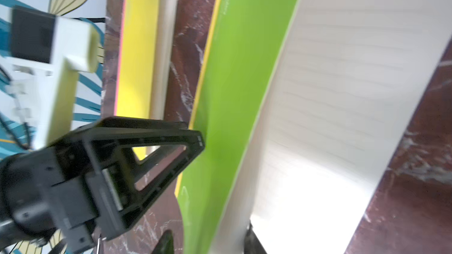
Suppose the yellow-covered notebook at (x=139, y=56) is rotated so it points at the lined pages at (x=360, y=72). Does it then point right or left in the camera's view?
right

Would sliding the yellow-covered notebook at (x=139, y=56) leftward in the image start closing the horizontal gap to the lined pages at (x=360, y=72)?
no

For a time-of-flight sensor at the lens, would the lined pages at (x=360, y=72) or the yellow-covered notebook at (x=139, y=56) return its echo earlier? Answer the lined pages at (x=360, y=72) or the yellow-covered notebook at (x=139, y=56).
the lined pages

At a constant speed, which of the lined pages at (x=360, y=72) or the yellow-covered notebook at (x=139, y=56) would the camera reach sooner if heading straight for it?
the lined pages

